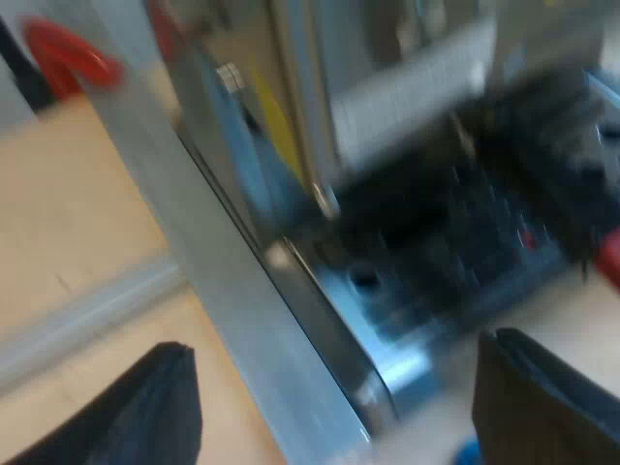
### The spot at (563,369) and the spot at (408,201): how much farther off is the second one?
approximately 0.334 meters

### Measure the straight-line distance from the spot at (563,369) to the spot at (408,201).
approximately 0.339 meters

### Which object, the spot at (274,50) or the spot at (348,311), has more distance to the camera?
the spot at (348,311)

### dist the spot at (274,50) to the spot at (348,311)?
approximately 0.229 meters

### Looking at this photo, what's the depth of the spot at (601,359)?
approximately 0.408 meters

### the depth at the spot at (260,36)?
approximately 0.188 meters

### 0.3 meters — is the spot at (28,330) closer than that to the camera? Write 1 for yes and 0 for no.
0

